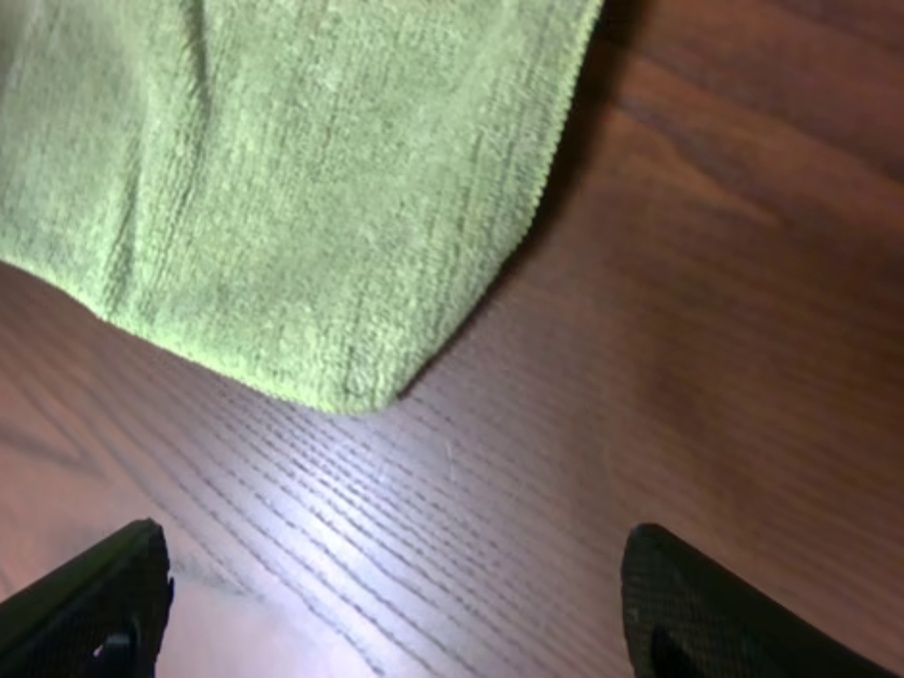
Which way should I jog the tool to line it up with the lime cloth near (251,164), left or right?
Left.
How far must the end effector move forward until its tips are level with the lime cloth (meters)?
0.152 m.
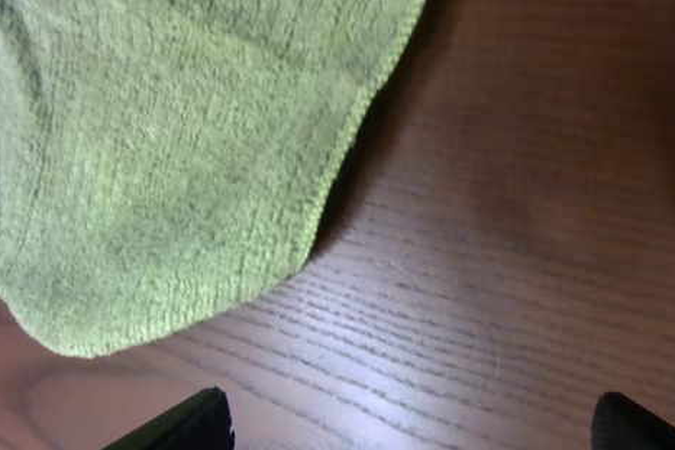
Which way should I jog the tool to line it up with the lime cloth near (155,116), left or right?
Left.
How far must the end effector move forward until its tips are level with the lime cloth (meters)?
0.111 m.
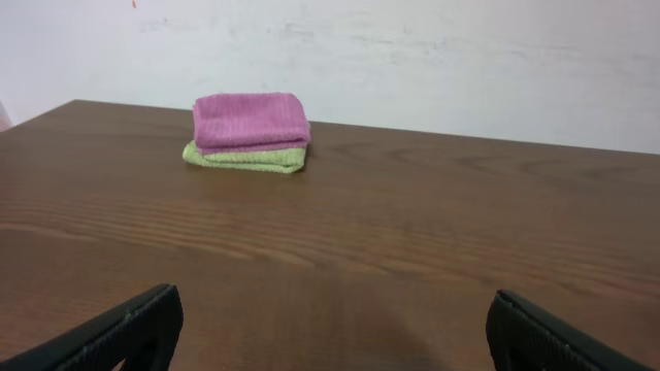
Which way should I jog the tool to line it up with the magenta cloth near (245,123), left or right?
Left.
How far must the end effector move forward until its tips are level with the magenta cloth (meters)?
0.385 m.
